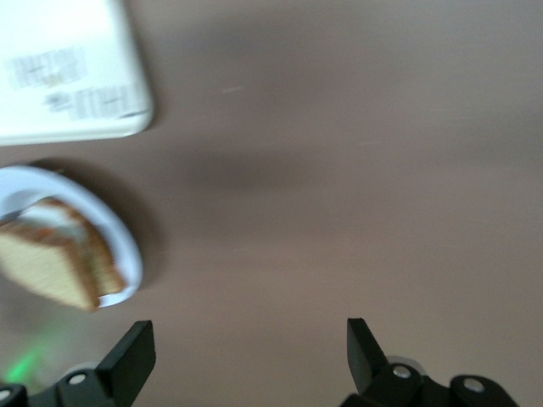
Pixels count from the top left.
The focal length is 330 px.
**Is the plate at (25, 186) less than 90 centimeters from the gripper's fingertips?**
yes

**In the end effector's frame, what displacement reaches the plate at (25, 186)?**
left by 27.5 centimeters, then up by 5.6 centimeters, then forward by 22.5 centimeters

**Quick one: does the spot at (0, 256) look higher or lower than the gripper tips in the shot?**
higher

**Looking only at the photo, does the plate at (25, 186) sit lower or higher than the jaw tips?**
higher

